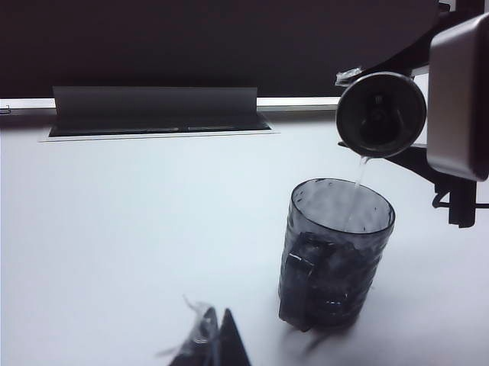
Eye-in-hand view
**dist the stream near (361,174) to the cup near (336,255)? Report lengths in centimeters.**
30.6 centimeters

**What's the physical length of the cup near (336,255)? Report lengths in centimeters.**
12.2 centimeters

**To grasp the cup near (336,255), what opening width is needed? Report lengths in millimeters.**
70 millimeters

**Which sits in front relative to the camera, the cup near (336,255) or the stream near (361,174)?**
The cup

